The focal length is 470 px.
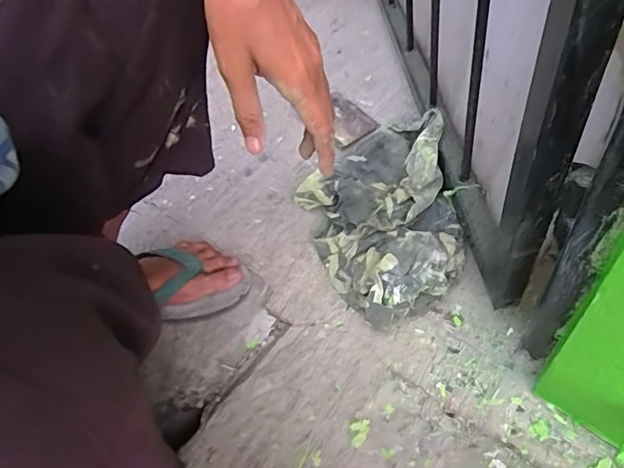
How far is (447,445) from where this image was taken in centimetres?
47.1

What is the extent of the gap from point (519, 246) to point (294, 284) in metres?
0.303

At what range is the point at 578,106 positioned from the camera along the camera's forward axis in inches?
10.84

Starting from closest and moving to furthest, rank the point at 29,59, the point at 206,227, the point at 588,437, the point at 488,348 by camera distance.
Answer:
the point at 29,59 → the point at 588,437 → the point at 488,348 → the point at 206,227

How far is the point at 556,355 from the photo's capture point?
1.272 feet

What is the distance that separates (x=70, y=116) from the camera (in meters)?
0.370

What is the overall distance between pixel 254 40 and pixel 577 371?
1.204ft

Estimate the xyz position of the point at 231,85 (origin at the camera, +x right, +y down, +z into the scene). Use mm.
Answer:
(-51, -99, 323)

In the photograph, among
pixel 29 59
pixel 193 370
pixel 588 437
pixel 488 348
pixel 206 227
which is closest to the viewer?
pixel 29 59

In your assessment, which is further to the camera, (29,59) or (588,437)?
(588,437)

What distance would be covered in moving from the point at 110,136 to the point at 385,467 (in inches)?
15.41

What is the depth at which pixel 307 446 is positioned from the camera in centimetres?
49.9

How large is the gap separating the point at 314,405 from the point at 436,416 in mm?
131

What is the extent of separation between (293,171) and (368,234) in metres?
0.190

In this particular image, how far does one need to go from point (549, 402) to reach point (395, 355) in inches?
6.64

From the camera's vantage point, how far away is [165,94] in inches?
15.98

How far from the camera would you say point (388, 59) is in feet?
2.828

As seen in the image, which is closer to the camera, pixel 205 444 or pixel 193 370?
pixel 205 444

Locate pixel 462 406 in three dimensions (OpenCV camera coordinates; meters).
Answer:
(0.160, 0.182, 0.488)

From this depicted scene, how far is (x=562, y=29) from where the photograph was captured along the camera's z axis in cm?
23.5

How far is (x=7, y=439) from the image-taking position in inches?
6.47

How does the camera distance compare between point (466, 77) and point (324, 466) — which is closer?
point (324, 466)

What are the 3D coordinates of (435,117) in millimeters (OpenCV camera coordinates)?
(164, -153, 599)
